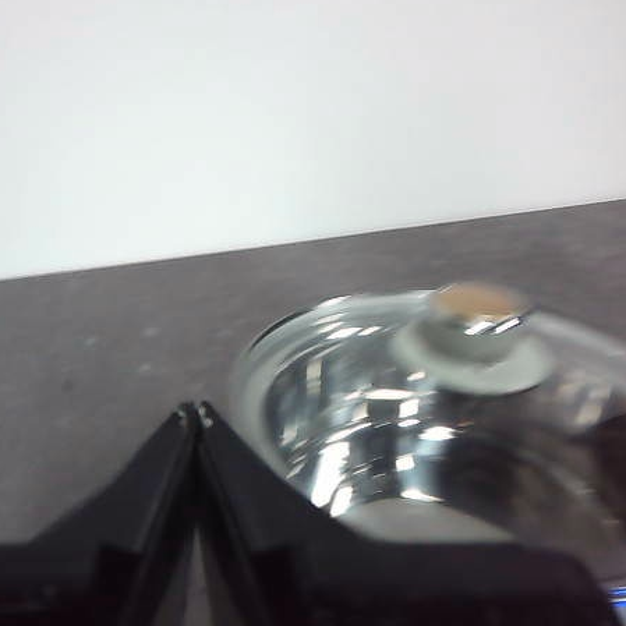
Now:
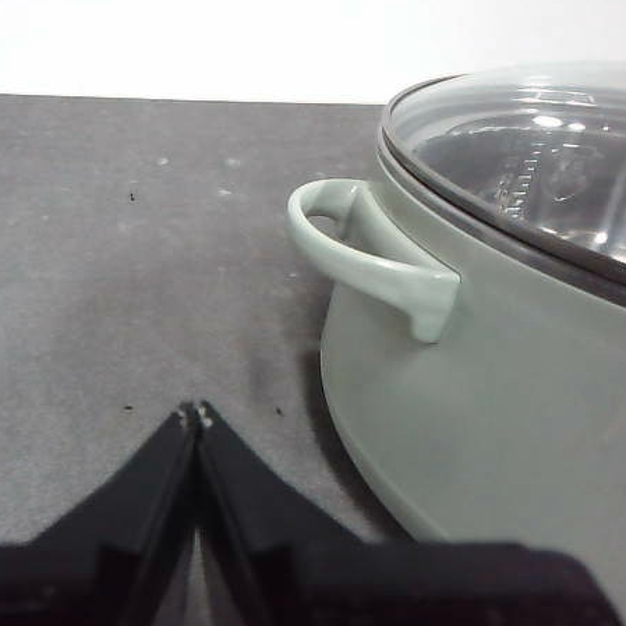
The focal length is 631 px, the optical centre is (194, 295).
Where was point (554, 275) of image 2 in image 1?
hidden
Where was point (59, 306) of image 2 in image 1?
[15, 516]
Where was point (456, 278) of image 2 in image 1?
hidden
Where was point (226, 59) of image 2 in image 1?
[134, 229]
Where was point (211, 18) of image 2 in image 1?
[115, 201]
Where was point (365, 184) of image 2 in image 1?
hidden
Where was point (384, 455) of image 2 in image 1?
out of view
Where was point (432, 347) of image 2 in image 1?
hidden
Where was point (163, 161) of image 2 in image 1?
[90, 341]
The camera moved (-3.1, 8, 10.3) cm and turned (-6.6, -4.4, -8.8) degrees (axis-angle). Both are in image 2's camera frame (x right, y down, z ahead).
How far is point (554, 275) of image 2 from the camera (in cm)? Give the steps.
Match in image 1: hidden, so can't triangulate
Depth ≈ 16.1 cm
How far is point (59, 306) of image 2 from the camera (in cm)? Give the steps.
Match in image 1: (15, 516)
Lens distortion: small
Corrected for the turn = (15, 516) rotated by (6.6, 4.4, 8.8) degrees = (46, 409)
Shift in y = 409 - 306 = 103 px
Pixels from centre = 409 - 295 = 114 px
Depth = (focal length * move down - pixels from centre * move ahead) / shift = (631 * 8 - 114 * 10.3) / 103 = (5048 - 1174.2) / 103 = 3873.8 / 103 = 37.6 cm
